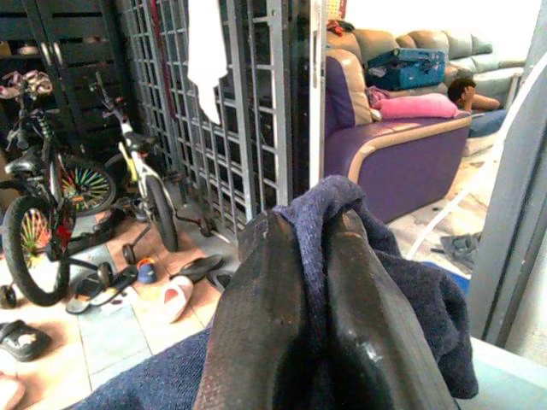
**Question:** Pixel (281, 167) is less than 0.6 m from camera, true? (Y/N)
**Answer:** N.

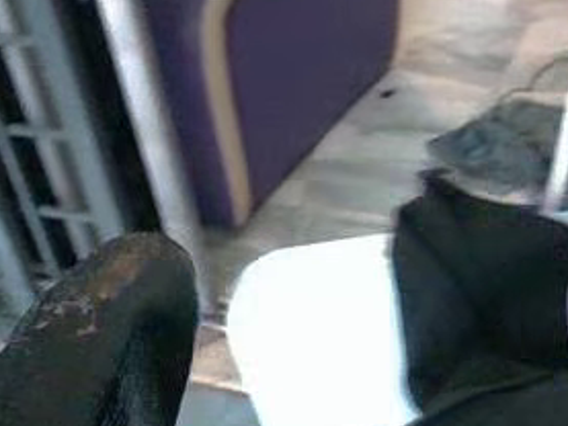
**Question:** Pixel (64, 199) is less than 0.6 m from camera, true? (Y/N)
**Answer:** N.

